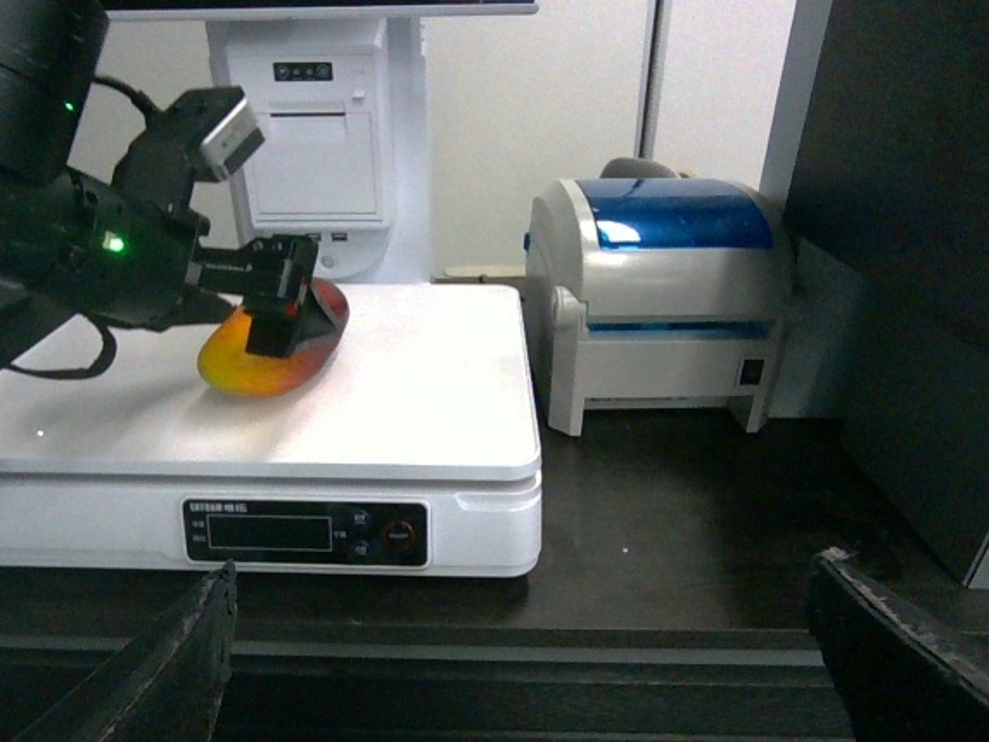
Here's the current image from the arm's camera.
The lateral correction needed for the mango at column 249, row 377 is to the left.
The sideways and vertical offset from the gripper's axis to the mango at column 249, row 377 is 0.125 m to the left and 0.102 m down.
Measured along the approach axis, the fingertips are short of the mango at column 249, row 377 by 0.280 m.
